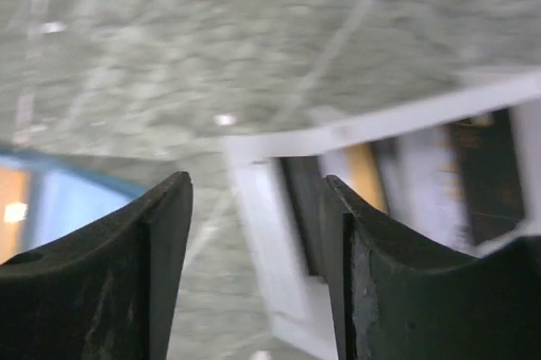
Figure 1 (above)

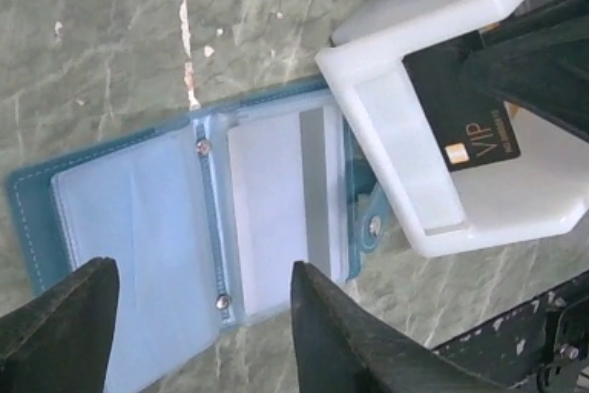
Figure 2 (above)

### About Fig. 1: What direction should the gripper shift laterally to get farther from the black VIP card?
left

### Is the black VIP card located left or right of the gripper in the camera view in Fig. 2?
right

